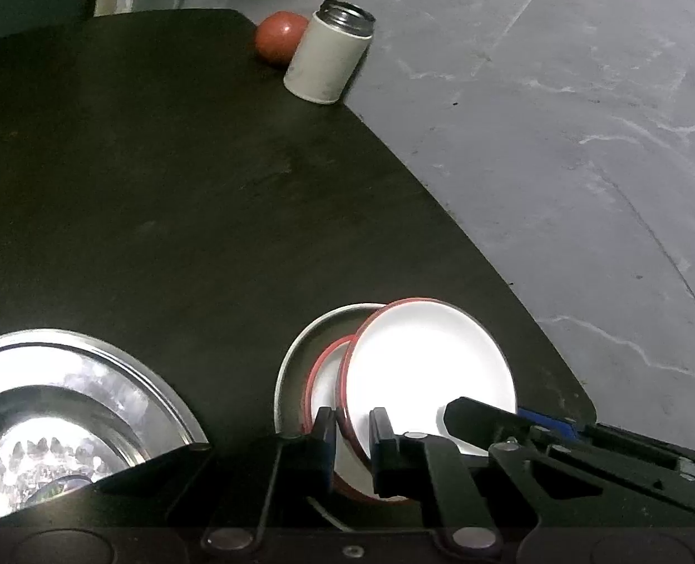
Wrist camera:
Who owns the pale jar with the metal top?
The photo doesn't show who owns the jar.
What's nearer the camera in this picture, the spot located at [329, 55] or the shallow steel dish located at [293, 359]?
the shallow steel dish
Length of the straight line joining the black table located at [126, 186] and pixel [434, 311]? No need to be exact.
223 mm
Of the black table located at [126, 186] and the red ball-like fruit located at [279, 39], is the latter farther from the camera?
yes
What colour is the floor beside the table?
Grey
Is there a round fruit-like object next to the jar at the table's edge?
Yes, there is.
